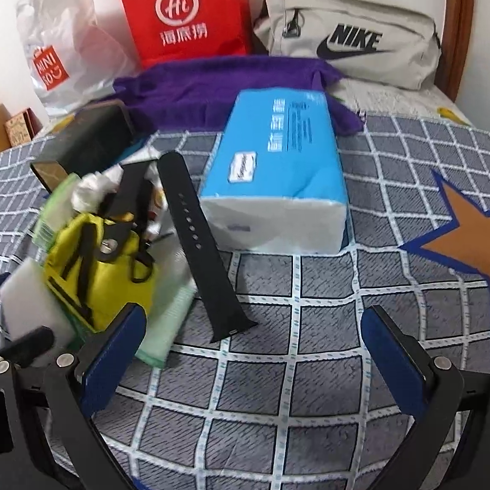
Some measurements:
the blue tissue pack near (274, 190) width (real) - 8.5 centimeters
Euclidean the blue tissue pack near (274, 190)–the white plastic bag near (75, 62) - 50.4 centimeters
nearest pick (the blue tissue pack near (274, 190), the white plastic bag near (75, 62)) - the blue tissue pack
